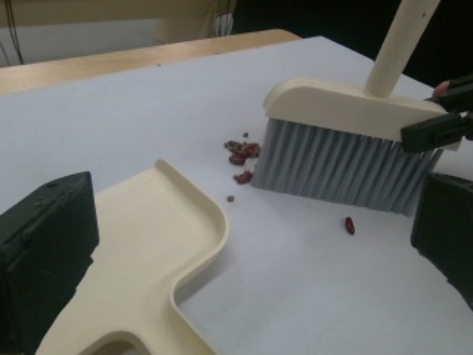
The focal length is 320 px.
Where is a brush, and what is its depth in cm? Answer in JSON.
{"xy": [334, 159], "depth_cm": 26.4}
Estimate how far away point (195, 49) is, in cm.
55.1
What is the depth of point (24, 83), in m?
0.38
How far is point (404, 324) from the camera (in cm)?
20.9
